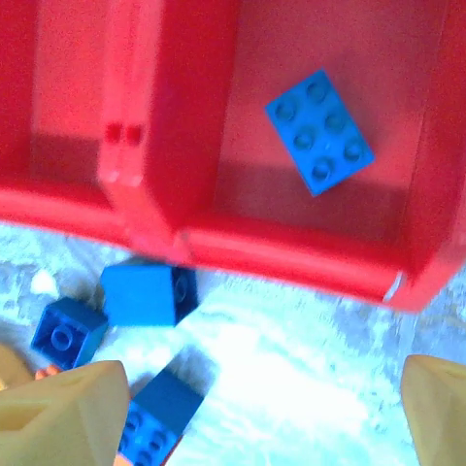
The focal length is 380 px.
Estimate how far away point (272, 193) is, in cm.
20.0
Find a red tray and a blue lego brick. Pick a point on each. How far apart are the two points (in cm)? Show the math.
Red tray: at (109, 120), depth ≈ 13.3 cm
Blue lego brick: at (329, 149), depth ≈ 17.3 cm
Offset in the image plane ≈ 8.5 cm
Depth offset = 17.3 − 13.3 = 4.0 cm
Distance = √(offset in the image plane² + depth offset²) = √(8.5² + 4.0²) = 9.4 cm
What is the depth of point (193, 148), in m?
0.17
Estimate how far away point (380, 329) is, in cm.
20.1
